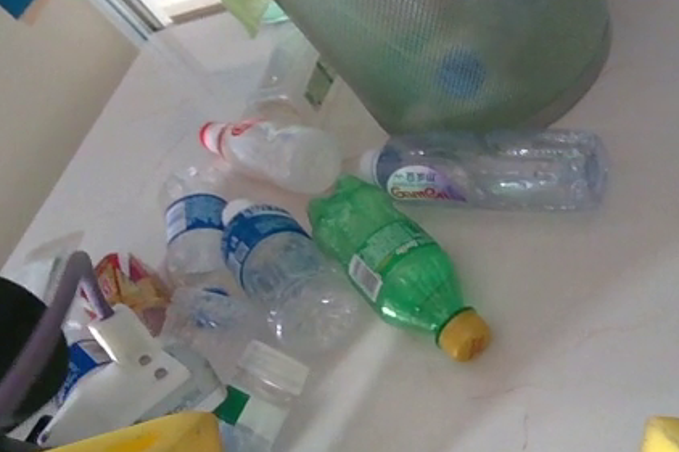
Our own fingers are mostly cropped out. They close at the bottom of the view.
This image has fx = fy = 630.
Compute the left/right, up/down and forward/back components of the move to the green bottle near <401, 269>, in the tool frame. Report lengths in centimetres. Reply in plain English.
The gripper should go 1.7 cm left, 13.0 cm down and 26.6 cm forward.
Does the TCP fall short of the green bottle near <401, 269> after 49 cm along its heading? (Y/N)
N.
